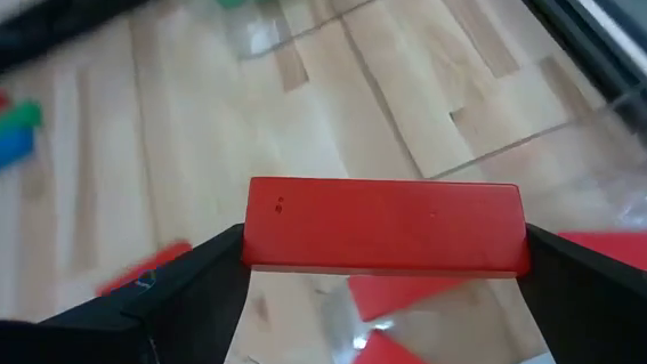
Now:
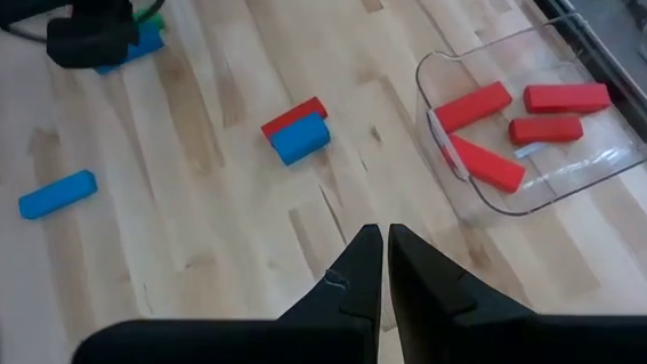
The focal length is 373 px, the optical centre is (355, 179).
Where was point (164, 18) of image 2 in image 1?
[43, 111]
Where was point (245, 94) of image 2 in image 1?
[104, 225]
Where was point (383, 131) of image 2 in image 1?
[275, 307]
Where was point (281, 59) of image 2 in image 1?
[158, 170]
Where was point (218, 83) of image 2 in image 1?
[77, 208]
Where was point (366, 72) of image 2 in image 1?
hidden
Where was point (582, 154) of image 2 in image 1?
out of view
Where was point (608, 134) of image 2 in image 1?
out of view
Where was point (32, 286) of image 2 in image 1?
out of view
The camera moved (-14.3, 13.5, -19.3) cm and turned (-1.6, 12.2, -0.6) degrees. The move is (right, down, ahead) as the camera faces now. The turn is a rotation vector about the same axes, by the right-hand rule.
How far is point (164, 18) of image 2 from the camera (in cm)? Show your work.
Same point in image 1: (43, 111)
Lens distortion: small
Corrected for the turn = (43, 111) rotated by (1.6, -12.2, 0.6) degrees = (-126, 77)
Shift in x = -126 - 164 = -290 px
Pixels from centre = -126 - 355 = -481 px
Depth = (focal length * move right - pixels from centre * move ahead) / shift = (373 * (-14.3) - (-481) * (-19.3)) / (-290) = (-5333.9 - 9283.3) / (-290) = -14617.2 / (-290) = 50.4 cm
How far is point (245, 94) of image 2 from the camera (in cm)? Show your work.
Same point in image 1: (104, 225)
Lens distortion: small
Corrected for the turn = (104, 225) rotated by (1.6, -12.2, 0.6) degrees = (-32, 219)
Shift in x = -32 - 245 = -277 px
Pixels from centre = -32 - 355 = -387 px
Depth = (focal length * move right - pixels from centre * move ahead) / shift = (373 * (-14.3) - (-387) * (-19.3)) / (-277) = (-5333.9 - 7469.1) / (-277) = -12803 / (-277) = 46.2 cm
